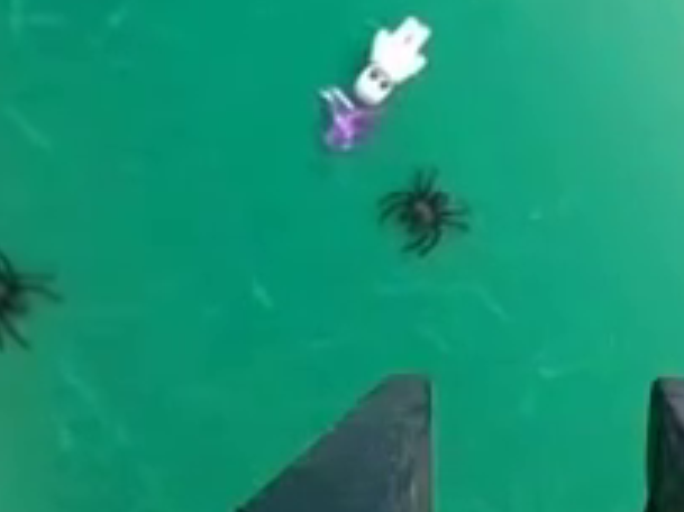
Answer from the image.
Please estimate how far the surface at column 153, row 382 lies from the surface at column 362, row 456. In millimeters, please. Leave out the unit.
281
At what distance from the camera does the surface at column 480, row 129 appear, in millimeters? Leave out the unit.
403
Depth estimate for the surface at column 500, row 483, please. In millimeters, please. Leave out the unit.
372
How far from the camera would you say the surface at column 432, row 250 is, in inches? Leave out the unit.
15.3
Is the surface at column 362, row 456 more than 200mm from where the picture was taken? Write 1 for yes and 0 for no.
0
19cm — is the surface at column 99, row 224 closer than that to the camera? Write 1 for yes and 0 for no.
0
